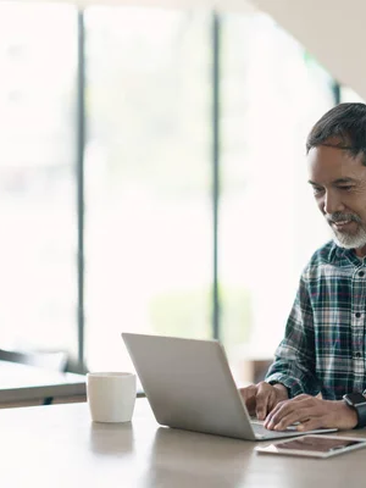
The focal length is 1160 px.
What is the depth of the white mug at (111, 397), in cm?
232.4
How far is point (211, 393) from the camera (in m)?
2.176
